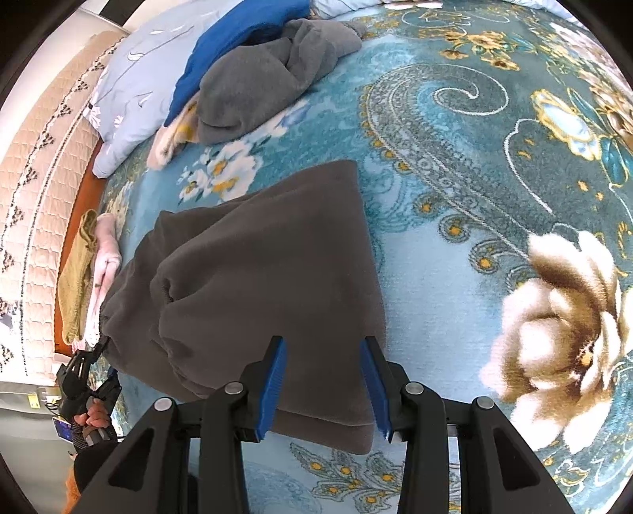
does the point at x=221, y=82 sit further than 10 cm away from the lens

Yes

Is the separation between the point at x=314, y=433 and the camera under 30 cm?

Yes

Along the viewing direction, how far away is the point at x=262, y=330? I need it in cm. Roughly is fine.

About 16 cm

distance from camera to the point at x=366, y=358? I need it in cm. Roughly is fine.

About 10 cm

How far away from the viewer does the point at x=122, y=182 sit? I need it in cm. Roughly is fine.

About 51 cm

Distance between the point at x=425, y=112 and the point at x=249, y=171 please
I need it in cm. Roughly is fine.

About 18 cm

